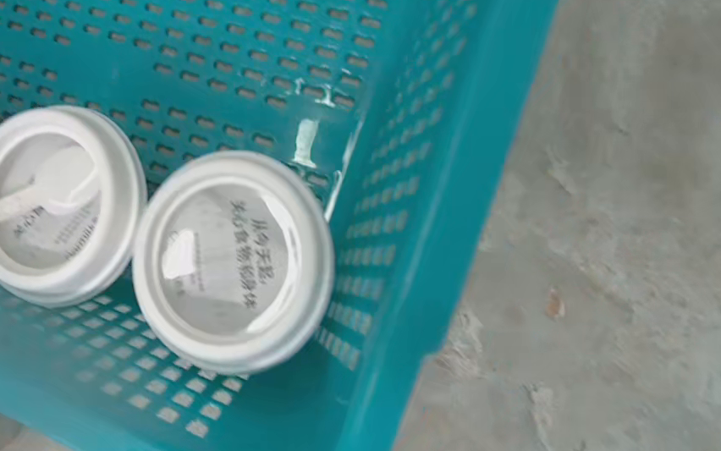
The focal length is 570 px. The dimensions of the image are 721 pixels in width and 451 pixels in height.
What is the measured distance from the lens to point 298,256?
0.632ft

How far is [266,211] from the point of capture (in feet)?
0.65

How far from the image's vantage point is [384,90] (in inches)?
10.85

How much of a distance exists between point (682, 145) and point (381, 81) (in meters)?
0.12

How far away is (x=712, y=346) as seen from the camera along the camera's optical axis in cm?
26.8

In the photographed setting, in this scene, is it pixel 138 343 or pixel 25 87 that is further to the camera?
pixel 25 87

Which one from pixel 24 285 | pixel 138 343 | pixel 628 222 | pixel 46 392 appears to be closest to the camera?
pixel 46 392

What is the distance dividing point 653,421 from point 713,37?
14.9cm

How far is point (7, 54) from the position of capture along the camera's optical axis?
0.28m

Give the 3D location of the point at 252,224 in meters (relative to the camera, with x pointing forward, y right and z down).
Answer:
(0.198, -0.039, 0.000)

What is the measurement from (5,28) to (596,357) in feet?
1.07

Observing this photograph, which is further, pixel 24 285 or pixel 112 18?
pixel 112 18

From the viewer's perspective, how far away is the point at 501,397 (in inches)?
10.45

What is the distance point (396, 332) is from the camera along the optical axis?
0.537ft

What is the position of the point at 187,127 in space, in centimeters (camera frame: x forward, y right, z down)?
(27.5, -8.8, -4.6)

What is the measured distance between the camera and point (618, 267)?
0.892 feet

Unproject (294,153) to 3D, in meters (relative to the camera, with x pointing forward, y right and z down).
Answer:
(0.273, -0.034, -0.032)

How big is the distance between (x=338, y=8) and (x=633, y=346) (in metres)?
0.19

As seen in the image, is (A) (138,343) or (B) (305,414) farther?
(A) (138,343)

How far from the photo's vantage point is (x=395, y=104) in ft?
0.85

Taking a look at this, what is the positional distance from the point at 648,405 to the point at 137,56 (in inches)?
10.71

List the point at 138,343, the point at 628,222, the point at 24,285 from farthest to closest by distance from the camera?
the point at 628,222 → the point at 138,343 → the point at 24,285

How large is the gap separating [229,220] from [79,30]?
0.16 meters
